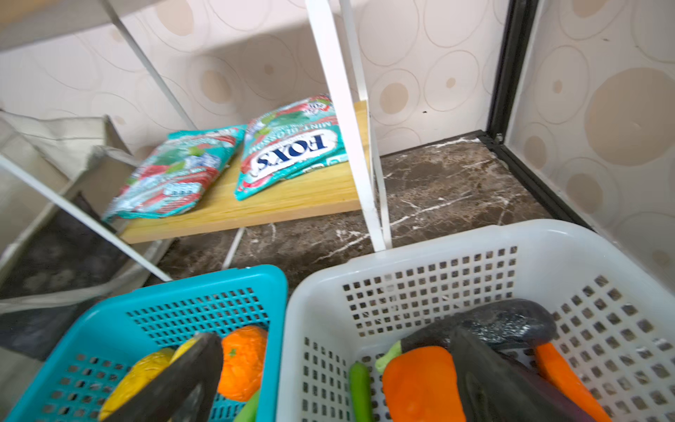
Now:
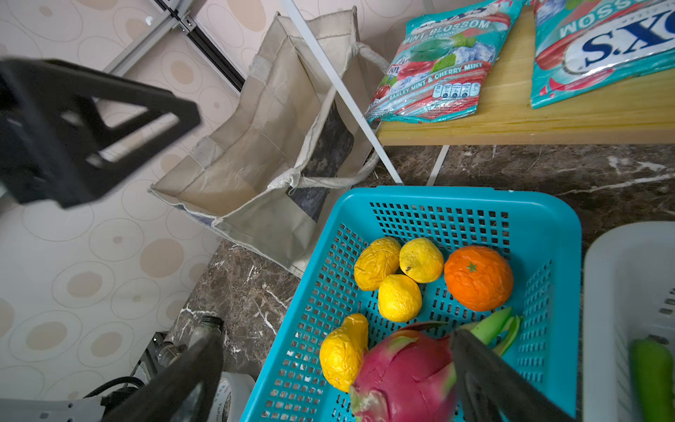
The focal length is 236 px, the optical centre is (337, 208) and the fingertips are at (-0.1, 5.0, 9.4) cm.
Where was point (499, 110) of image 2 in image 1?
[220, 203]
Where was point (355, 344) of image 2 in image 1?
out of view
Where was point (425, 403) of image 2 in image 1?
out of view
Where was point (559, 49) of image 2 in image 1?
[249, 161]
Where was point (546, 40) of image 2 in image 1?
[244, 155]
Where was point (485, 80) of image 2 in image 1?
[213, 181]
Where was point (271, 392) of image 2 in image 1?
out of view
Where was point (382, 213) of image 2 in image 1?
[146, 321]
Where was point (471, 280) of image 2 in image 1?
[230, 368]
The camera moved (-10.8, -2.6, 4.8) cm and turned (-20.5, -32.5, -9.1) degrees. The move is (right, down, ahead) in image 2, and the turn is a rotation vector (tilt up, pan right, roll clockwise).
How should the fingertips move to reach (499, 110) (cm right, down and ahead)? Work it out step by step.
Same point in image 1: (220, 203)
Lens distortion: small
Without the rotation = (220, 203) rotated by (20.5, 32.5, 9.1) degrees = (369, 109)
Parallax in x = 369 - 499 = -130 px
Pixels from centre = 369 - 337 = 32 px
Depth = (focal length * move right - pixels from centre * move ahead) / parallax = (236 * (-10.8) - 32 * 4.8) / (-130) = (-2548.8 - 153.6) / (-130) = -2702.4 / (-130) = 20.8 cm
Right of the camera ≈ 14.3 cm
Down from the camera ≈ -8.2 cm
Offset = (right, down, depth) - fingertips = (14.3, -8.2, 20.8) - (-0.1, 5.0, 9.4) = (14.4, -13.2, 11.4) cm
Would the fingertips close on that exact spot? no
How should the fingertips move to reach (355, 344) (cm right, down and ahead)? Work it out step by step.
Same point in image 1: out of view, so can't triangulate
Estimated depth ≈ 28.9 cm
Right of the camera ≈ 2.2 cm
Down from the camera ≈ 15.6 cm
Offset = (right, down, depth) - fingertips = (2.2, 15.6, 28.9) - (-0.1, 5.0, 9.4) = (2.3, 10.6, 19.5) cm
Would the fingertips close on that exact spot? no
